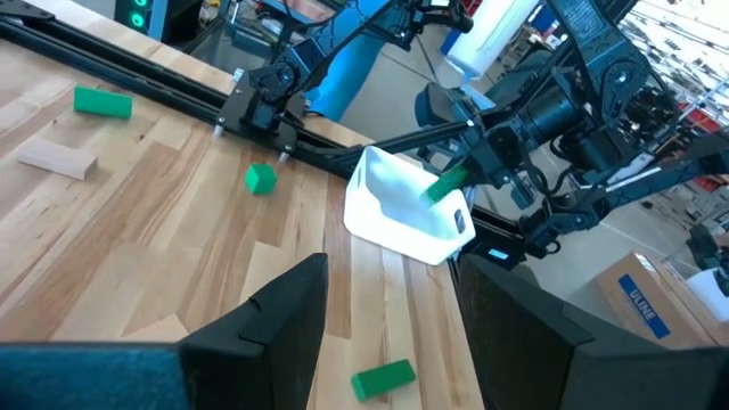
What side-to-side motion aligns the claw with the white bin at (406, 229)?
a. right by 5 centimetres b. left by 5 centimetres
a.
How far past the fingertips, in the pointing direction, is the green block at (378, 380)?
a. 21 centimetres b. 31 centimetres
a.
Robot, how far forward along the approach axis is the white bin at (406, 229) from your fingertips?
a. 67 centimetres b. 40 centimetres c. 24 centimetres d. 14 centimetres
b.
